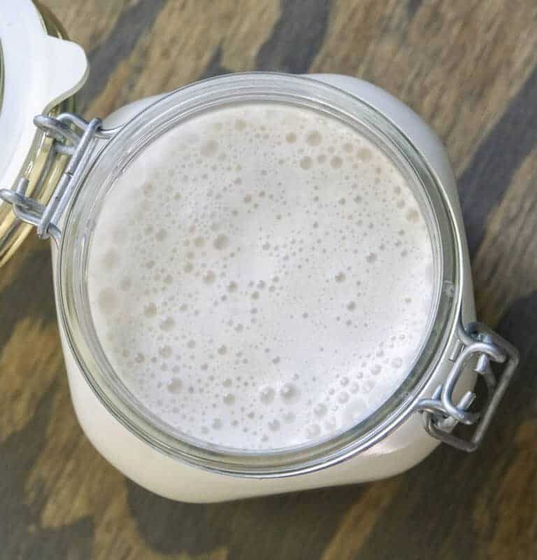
The jar body width, in cm?
11.8
The glass rim width, in cm?
9.9
